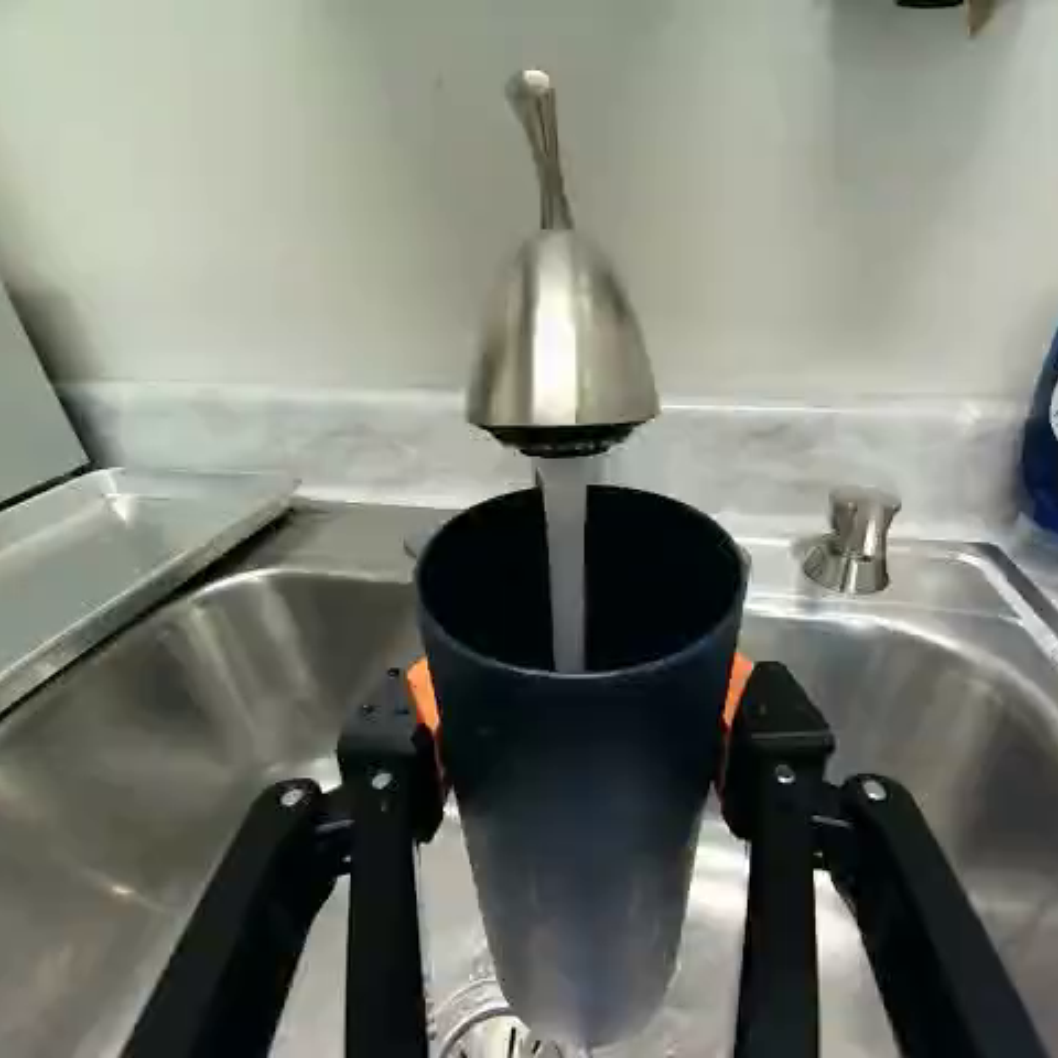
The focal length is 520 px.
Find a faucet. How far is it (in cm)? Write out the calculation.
Pixel: (845, 560)
Edge pixels: (843, 591), (858, 489)
Span in pixels = sqrt((858 - 843)^2 + (591 - 489)^2) = 103 px
Actual span ≈ 6.6 cm
Distance from the camera = focal length * actual span / span in pixels = 520 * 6.6 / 103 = 33.3 cm
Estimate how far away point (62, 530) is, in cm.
44.7
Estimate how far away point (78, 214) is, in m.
0.433
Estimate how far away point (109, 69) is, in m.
0.372
